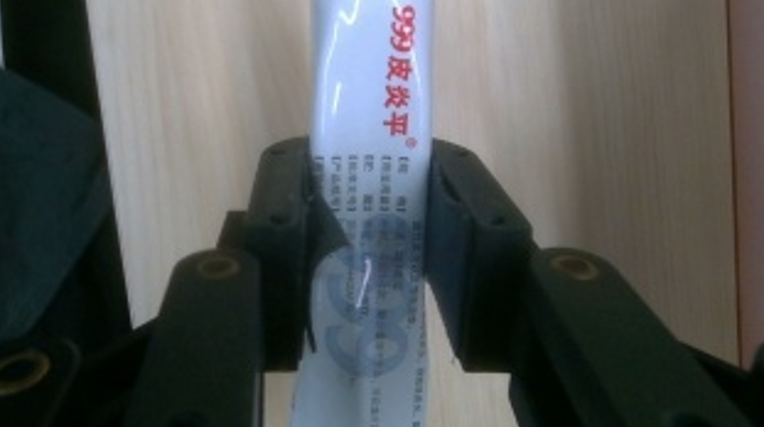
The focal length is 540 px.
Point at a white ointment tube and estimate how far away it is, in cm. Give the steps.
Pixel: (372, 96)
Edge pixels: (309, 154), (429, 160)
Apparent span = √((429 − 309)² + (160 − 154)²) = 120 px
Real span ≈ 2.1 cm
Depth = focal length × real span / apparent span = 540 × 2.1 / 120 = 9.4 cm
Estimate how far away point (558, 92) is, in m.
0.154
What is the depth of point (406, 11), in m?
0.088
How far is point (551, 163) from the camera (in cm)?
15.5
